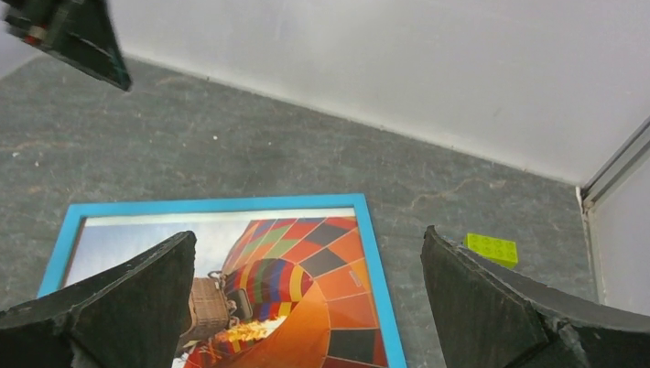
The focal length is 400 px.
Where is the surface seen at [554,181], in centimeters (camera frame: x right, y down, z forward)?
(40.7, -0.4, 71.3)

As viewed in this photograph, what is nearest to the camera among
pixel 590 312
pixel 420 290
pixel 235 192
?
pixel 590 312

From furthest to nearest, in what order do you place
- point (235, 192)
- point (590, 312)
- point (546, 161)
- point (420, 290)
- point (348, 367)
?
point (546, 161)
point (235, 192)
point (420, 290)
point (348, 367)
point (590, 312)

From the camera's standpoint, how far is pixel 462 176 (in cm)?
70.0

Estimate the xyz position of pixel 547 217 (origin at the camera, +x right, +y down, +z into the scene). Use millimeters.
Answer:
(364, 55, 655)

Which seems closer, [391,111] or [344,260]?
[344,260]

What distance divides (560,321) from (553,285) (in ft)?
1.934

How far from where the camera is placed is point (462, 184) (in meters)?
0.686

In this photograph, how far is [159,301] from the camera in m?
0.110

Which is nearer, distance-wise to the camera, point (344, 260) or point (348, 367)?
point (348, 367)

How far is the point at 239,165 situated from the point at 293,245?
0.604 feet

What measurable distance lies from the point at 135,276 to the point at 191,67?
819 millimetres

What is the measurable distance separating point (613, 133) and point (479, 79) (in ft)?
0.759

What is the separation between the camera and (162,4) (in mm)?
768

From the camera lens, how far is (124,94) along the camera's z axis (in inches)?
29.94

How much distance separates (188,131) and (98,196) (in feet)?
0.627

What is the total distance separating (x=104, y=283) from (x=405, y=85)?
2.254ft

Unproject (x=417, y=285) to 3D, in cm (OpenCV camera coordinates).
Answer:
(12.8, 14.0, 54.9)

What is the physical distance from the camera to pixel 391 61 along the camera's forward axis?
0.698 m

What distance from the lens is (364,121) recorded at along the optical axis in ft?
2.535

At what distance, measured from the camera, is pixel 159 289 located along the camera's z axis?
110 mm

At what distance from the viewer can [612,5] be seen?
0.543 metres

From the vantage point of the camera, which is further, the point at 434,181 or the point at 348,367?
the point at 434,181
